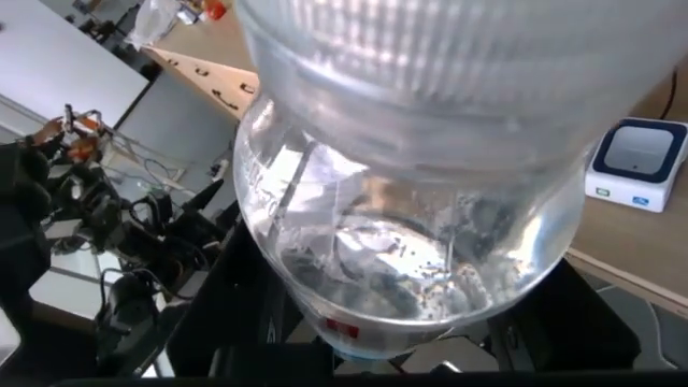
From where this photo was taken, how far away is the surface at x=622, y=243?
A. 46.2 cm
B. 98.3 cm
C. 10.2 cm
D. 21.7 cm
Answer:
A.
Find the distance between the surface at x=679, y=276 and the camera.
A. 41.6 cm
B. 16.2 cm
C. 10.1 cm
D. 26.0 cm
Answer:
A.
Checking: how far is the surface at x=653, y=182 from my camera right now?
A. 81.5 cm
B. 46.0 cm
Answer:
B.
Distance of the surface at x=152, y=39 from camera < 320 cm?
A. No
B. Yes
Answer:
B.
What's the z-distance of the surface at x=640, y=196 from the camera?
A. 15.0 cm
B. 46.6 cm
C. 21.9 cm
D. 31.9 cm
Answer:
B.
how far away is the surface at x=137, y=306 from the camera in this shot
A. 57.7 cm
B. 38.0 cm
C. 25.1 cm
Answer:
A.
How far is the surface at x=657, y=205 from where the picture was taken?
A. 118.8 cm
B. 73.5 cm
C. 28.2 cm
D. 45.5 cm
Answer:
D.
